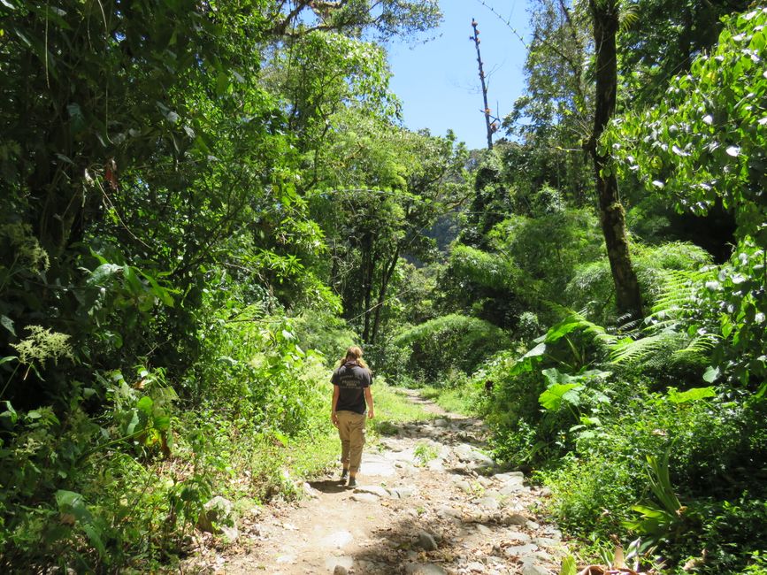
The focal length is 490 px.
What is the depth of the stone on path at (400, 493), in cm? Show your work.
Endpoints: (388, 493), (414, 492)
True size ≈ 28.6 cm
Size in the image = √((414 - 388)² + (493 - 492)²) = 26 px
Depth = focal length × true size / size in the image = 490 × 28.6 / 26 = 539.0 cm
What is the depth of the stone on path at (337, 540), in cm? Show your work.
Endpoints: (325, 543), (352, 536)
True size ≈ 22.8 cm
Size in the image = √((352 - 325)² + (543 - 536)²) = 28 px
Depth = focal length × true size / size in the image = 490 × 22.8 / 28 = 399.0 cm
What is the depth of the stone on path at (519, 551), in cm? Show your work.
Endpoints: (504, 554), (538, 547)
True size ≈ 27.7 cm
Size in the image = √((538 - 504)² + (554 - 547)²) = 35 px
Depth = focal length × true size / size in the image = 490 × 27.7 / 35 = 387.8 cm
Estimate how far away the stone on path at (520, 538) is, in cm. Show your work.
Endpoints: (505, 534), (531, 540)
True size ≈ 23.8 cm
Size in the image = √((531 - 505)² + (540 - 534)²) = 27 px
Depth = focal length × true size / size in the image = 490 × 23.8 / 27 = 431.9 cm
